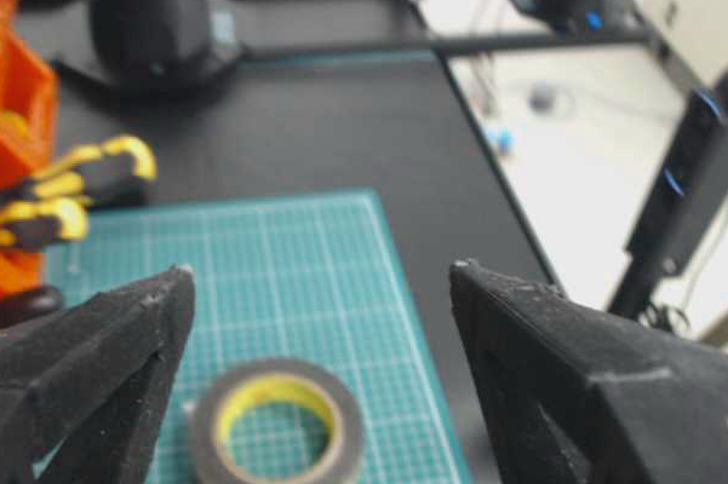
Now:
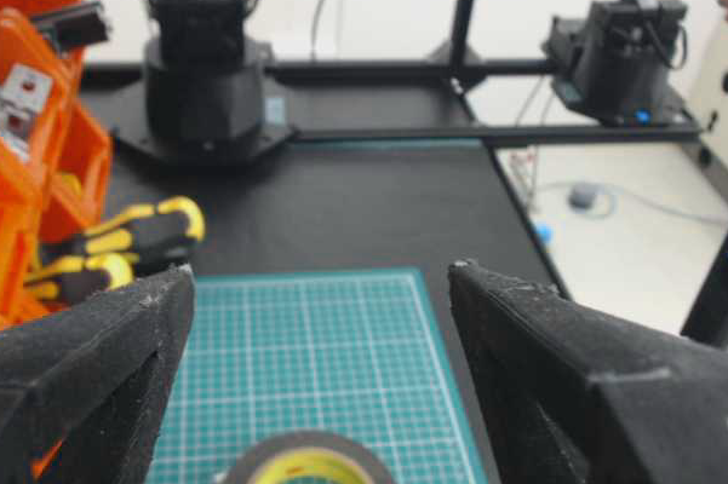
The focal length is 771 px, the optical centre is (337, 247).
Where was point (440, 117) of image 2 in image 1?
[392, 27]
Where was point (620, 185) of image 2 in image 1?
[579, 83]
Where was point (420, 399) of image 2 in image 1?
[380, 321]
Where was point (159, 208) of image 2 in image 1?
[107, 149]
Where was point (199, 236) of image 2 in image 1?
[150, 175]
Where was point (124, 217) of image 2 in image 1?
[72, 159]
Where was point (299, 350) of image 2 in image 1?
[260, 277]
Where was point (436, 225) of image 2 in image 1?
[392, 143]
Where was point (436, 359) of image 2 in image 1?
[395, 280]
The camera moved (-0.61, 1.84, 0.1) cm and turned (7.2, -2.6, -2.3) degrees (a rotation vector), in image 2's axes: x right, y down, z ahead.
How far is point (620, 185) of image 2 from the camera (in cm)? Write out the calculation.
In image 1: (579, 83)
Lens distortion: small
Corrected for the turn = (579, 83) rotated by (-7.2, 2.6, 2.3) degrees = (618, 191)
Disparity in y = 191 − 185 = 6 px, too small to triangulate
Depth by eye ≈ 219.4 cm
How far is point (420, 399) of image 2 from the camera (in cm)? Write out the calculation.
In image 1: (380, 321)
Lens distortion: small
Corrected for the turn = (380, 321) rotated by (-7.2, 2.6, 2.3) degrees = (411, 423)
Disparity in y = 423 − 399 = 24 px
Pixels from centre = 423 − 247 = 176 px
Depth = (focal length × move down − pixels from centre × move ahead) ÷ disparity = (771 × 1.84 − 176 × 0.1) ÷ 24 = (1418.64 − 17.6) ÷ 24 = 1401.04 ÷ 24 = 58.4 cm
